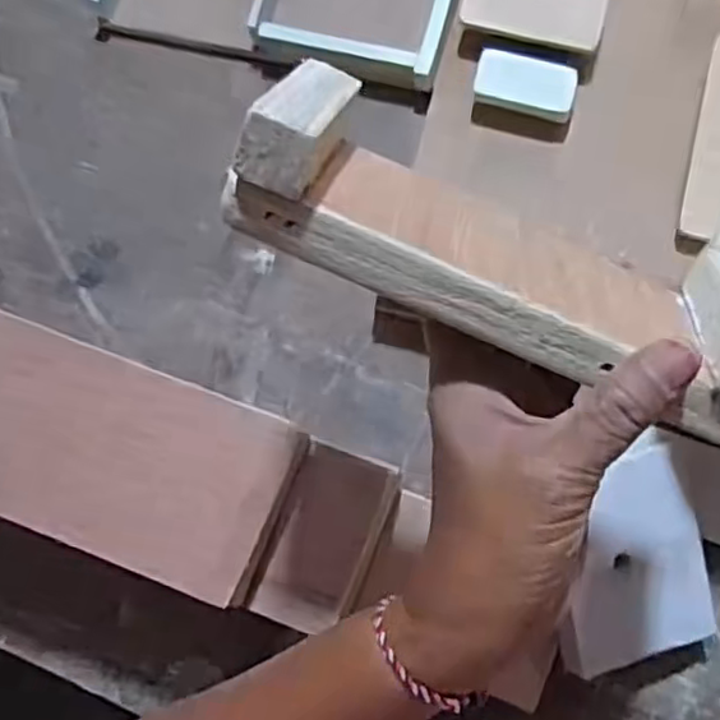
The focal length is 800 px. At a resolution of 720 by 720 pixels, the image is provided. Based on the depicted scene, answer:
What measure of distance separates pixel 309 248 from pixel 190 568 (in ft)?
0.604

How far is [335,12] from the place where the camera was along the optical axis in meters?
0.537

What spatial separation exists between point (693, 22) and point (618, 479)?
11.66 inches

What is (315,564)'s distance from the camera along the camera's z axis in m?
0.366

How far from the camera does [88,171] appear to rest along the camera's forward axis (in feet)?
1.740

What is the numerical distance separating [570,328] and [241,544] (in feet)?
0.623

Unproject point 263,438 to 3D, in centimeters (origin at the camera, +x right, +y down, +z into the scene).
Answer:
(-4.0, 3.5, 35.3)

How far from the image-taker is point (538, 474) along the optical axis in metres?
0.210

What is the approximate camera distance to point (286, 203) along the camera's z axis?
0.693 ft

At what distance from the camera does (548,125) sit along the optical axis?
0.482m

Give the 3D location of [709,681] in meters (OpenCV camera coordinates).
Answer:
(0.191, 0.176, 0.410)

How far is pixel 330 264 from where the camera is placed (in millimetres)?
220

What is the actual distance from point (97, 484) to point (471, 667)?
0.203 m

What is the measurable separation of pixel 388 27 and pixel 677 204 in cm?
22.4

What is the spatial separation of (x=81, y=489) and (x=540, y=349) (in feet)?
0.764

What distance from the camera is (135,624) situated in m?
0.457

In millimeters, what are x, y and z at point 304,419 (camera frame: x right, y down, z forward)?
(-30, 36, 471)

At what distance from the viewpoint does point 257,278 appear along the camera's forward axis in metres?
0.496
